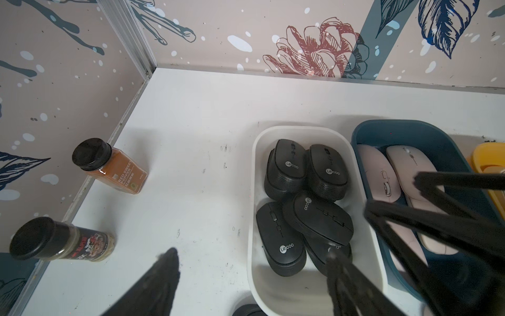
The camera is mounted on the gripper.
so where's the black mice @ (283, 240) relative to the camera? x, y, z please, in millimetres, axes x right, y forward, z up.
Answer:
(46, 253, -115)
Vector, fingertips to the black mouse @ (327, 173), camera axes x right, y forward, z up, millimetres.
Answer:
(112, 166, 24)
